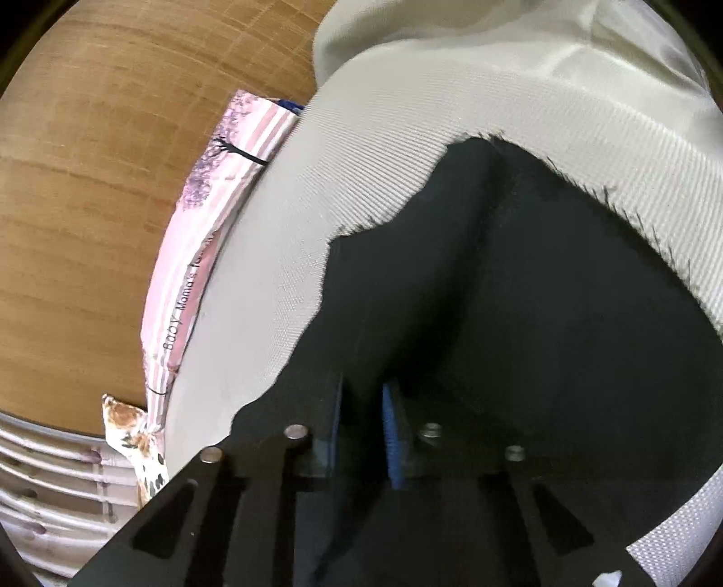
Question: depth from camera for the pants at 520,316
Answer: 10.6 centimeters.

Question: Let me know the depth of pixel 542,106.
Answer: 10.3 centimeters.

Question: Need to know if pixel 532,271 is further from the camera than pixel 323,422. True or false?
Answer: True.

